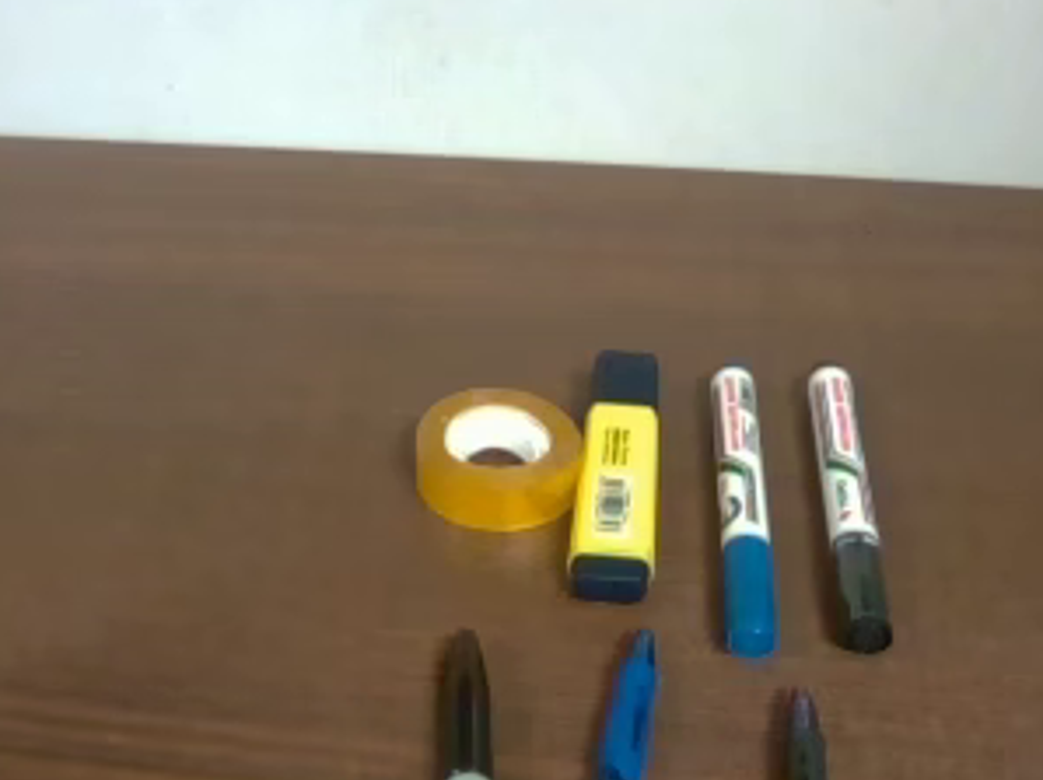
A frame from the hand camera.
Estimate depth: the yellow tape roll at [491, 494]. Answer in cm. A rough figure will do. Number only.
37
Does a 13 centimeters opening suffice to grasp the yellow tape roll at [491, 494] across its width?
yes
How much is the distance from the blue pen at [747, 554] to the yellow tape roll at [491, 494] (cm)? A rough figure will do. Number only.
8
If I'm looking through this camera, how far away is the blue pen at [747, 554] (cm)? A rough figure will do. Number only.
35
